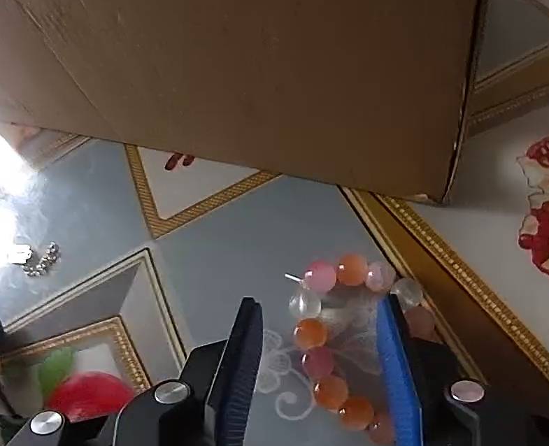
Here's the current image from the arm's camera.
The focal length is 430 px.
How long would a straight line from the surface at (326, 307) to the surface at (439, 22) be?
8.6 centimetres
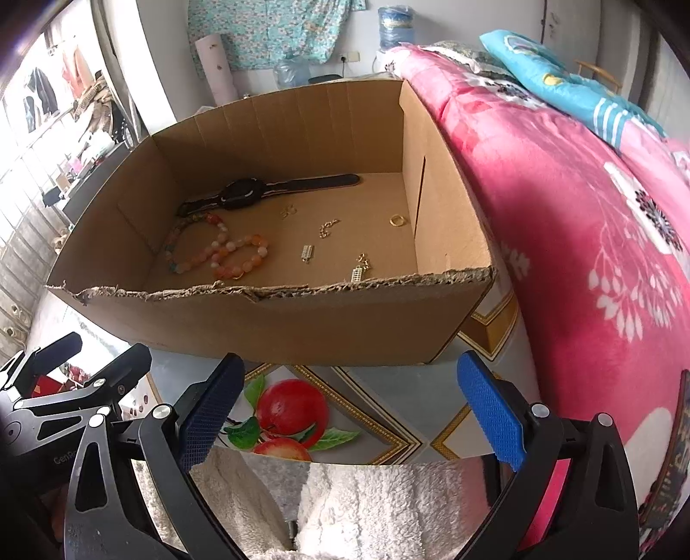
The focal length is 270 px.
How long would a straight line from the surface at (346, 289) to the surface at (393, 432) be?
11.6 centimetres
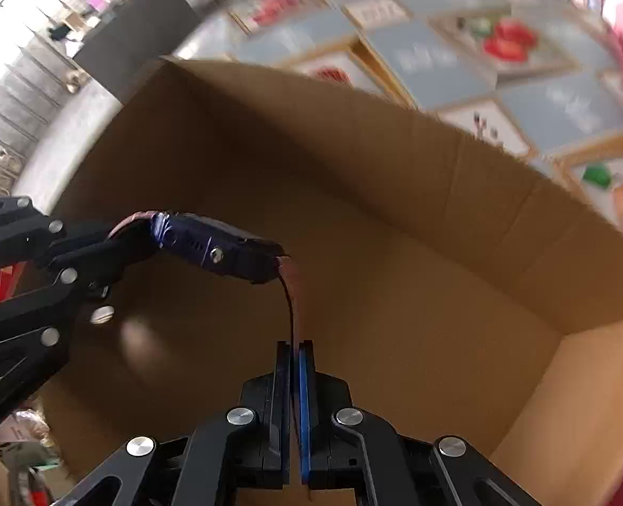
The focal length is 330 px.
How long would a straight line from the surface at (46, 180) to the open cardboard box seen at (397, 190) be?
184.1 centimetres
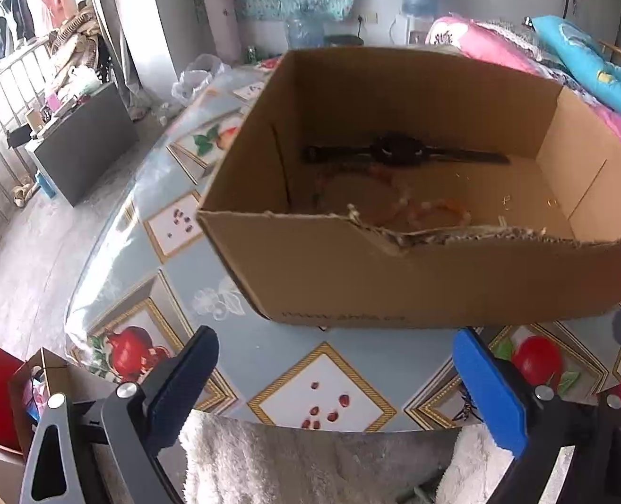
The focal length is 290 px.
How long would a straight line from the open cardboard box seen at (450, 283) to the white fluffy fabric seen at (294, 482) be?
21.7 centimetres
